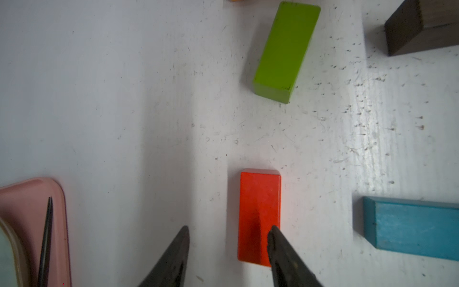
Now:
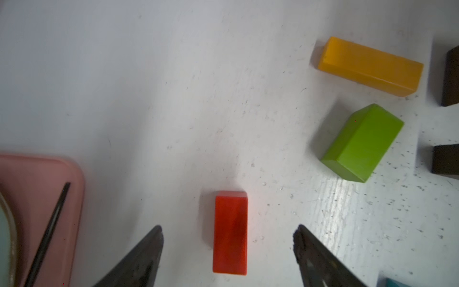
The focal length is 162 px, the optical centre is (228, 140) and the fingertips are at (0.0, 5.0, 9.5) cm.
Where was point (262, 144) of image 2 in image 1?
[196, 100]
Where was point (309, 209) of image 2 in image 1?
[257, 149]
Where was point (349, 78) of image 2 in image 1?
out of view
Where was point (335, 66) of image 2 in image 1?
out of view
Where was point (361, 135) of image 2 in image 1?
[275, 43]
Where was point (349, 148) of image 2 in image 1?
[263, 64]
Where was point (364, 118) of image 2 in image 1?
[274, 23]
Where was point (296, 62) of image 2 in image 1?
[211, 5]
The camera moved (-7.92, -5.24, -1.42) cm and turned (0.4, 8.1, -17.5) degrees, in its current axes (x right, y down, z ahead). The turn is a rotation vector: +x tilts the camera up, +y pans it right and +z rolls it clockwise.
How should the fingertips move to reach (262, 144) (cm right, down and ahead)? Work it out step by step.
Same point in image 1: (196, 100)
Lens distortion: small
Corrected for the turn = (196, 100) rotated by (-0.4, -8.1, 17.5) degrees = (186, 88)
Shift in x = 186 − 262 = -76 px
Pixels from centre = 186 − 228 = -42 px
Depth = (focal length × move right − pixels from centre × move ahead) / shift = (162 × (-7.92) − (-42) × (-1.42)) / (-76) = (-1283.04 − 59.64) / (-76) = -1342.68 / (-76) = 17.7 cm
Right of the camera = (x − centre x) × depth / focal length = (262 − 228) × 17.7 / 162 = 3.7 cm
Down from the camera = (y − centre y) × depth / focal length = (144 − 140) × 17.7 / 162 = 0.4 cm
From the fingertips = (right, down, depth) − fingertips = (3.7, 0.4, 17.7) − (0.0, 5.0, 9.5) = (3.7, -4.6, 8.2) cm
Between the fingers? no
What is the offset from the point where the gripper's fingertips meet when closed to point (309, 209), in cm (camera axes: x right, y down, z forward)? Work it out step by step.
Same point in image 1: (257, 149)
Lens distortion: small
Corrected for the turn = (257, 149) rotated by (-0.4, -8.1, 17.5) degrees = (230, 155)
Shift in x = 230 − 309 = -79 px
Pixels from centre = 230 − 228 = 2 px
Depth = (focal length × move right − pixels from centre × move ahead) / shift = (162 × (-7.92) − 2 × (-1.42)) / (-79) = (-1283.04 − (-2.84)) / (-79) = -1280.2 / (-79) = 16.2 cm
Right of the camera ≈ 8.1 cm
Down from the camera ≈ 6.5 cm
From the fingertips = (right, down, depth) − fingertips = (8.1, 6.5, 16.2) − (0.0, 5.0, 9.5) = (8.1, 1.5, 6.7) cm
Between the fingers? no
